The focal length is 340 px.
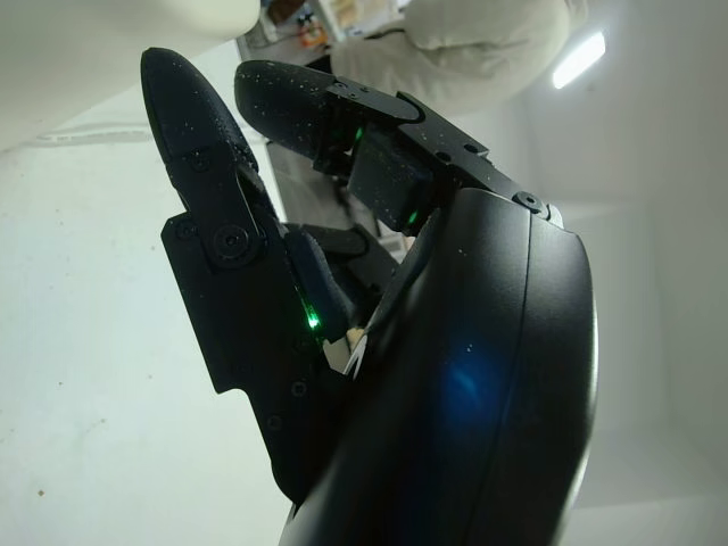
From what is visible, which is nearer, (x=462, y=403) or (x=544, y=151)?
(x=462, y=403)

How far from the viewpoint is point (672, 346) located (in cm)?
223.1

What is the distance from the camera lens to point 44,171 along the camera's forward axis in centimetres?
23.2

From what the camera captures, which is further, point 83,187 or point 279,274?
point 83,187

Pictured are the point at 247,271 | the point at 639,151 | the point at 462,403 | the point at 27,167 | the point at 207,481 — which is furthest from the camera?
the point at 639,151

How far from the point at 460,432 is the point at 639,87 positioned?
2.838m

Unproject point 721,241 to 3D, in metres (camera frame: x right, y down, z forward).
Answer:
(2.133, -0.146, 1.906)

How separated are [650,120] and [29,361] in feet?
9.400

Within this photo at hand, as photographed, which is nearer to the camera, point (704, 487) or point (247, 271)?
point (247, 271)

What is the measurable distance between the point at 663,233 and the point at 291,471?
9.398ft

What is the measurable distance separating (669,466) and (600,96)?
256.0cm

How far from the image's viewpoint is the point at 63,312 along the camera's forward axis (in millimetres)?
229

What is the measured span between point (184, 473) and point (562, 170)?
2.881 metres

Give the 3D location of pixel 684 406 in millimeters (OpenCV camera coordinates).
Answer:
(2251, 947, 2249)

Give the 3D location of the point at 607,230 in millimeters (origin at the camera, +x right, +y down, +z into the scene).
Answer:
(1773, -254, 2354)

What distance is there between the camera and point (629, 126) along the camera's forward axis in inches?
83.13

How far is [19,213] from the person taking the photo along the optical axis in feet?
0.702

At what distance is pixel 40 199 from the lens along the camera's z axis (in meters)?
0.227

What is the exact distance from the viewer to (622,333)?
7.938ft

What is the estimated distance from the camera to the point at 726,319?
1.963m

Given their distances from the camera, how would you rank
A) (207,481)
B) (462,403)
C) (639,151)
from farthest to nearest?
(639,151), (207,481), (462,403)

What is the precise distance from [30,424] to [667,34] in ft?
9.622

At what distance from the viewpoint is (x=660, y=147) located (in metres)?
2.026
